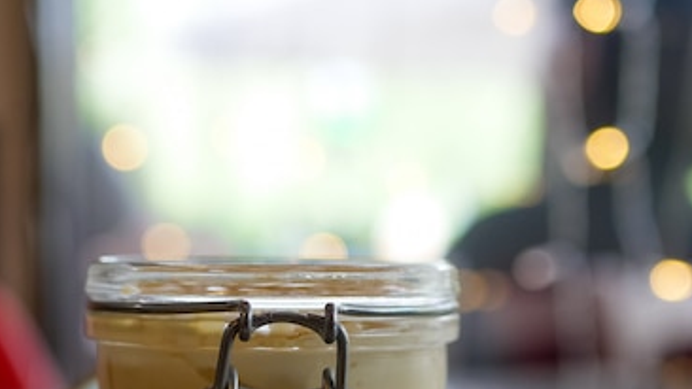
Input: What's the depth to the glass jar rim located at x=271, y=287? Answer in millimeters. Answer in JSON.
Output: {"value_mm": 558}
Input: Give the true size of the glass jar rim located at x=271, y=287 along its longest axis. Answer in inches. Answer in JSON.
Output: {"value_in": 3.6}
